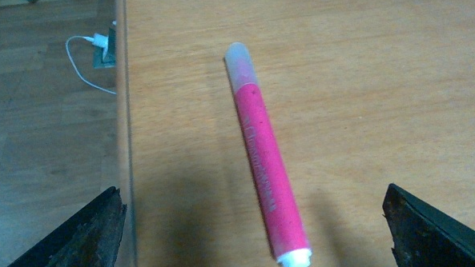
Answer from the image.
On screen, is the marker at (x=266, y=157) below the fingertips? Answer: No.
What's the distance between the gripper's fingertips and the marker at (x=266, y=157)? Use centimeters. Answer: Approximately 6 centimeters.
